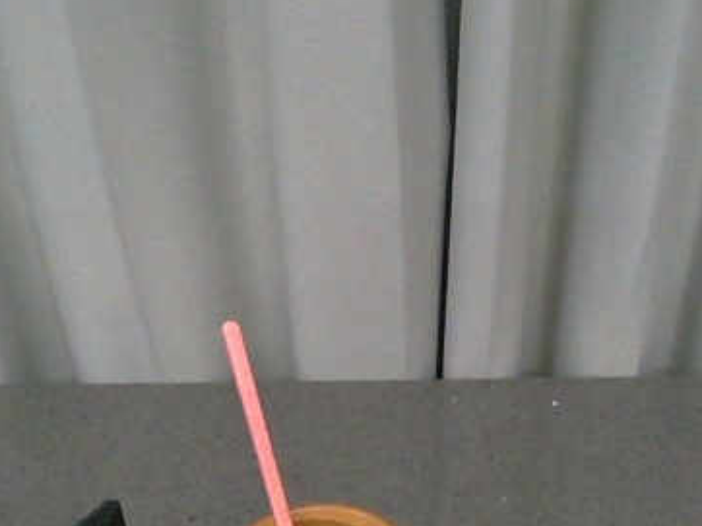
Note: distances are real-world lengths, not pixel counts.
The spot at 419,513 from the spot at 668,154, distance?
31.9 centimeters

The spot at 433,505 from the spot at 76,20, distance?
40.1 centimeters

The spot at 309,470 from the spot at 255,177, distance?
23.3 centimeters

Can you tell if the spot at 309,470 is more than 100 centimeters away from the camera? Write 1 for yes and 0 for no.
0

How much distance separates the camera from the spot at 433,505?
50.9 centimeters

